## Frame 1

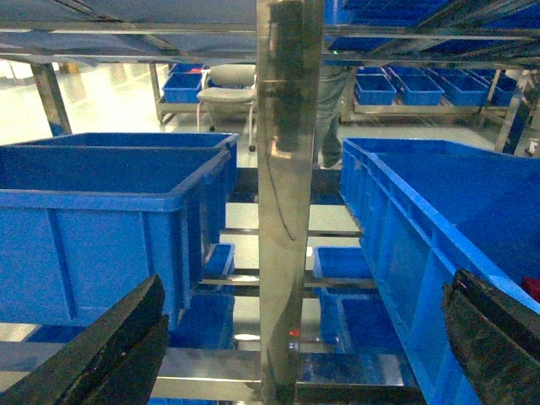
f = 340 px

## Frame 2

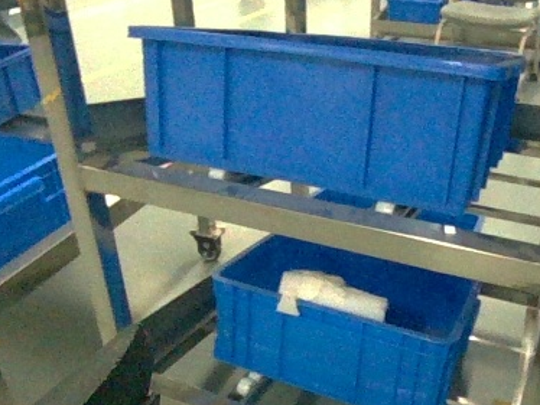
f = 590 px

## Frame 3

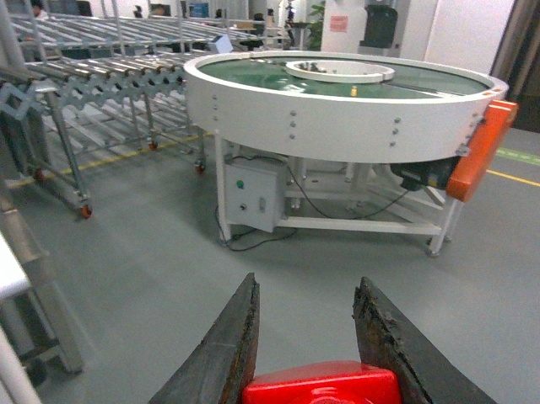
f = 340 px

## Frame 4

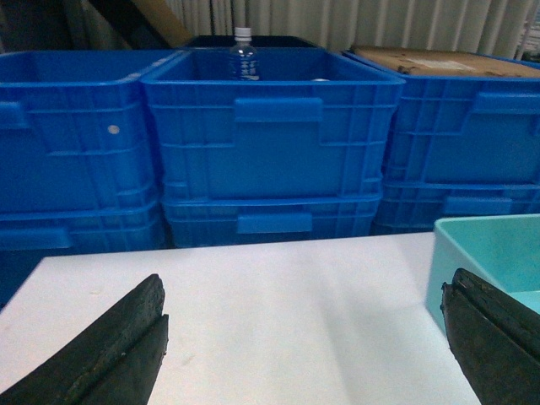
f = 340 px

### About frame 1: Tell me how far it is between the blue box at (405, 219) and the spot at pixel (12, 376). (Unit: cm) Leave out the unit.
47.2

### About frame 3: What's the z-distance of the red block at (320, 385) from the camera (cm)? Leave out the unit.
6.8

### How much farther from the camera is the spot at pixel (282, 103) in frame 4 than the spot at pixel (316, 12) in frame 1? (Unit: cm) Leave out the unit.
20.9

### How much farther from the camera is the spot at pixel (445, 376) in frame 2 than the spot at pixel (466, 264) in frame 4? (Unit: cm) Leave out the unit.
58.6

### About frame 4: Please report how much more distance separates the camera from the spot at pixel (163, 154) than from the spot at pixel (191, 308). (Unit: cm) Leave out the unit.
6.1

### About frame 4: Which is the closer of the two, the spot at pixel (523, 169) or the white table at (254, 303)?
white table at (254, 303)

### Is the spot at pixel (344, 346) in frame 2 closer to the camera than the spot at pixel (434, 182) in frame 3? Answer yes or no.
Yes

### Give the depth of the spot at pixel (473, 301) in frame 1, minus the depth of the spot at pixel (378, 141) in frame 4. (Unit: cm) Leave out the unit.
-36.4

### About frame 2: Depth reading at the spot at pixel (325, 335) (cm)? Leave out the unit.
92.9

